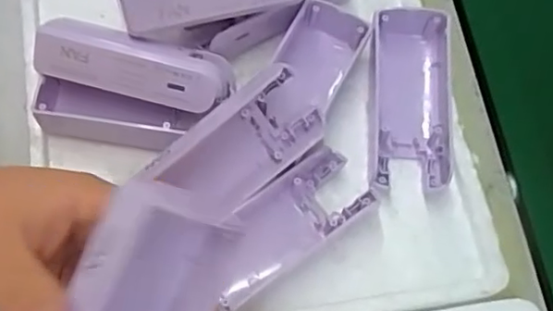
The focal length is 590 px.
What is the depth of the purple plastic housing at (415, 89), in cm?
35.1
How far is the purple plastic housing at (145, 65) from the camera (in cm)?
33.3
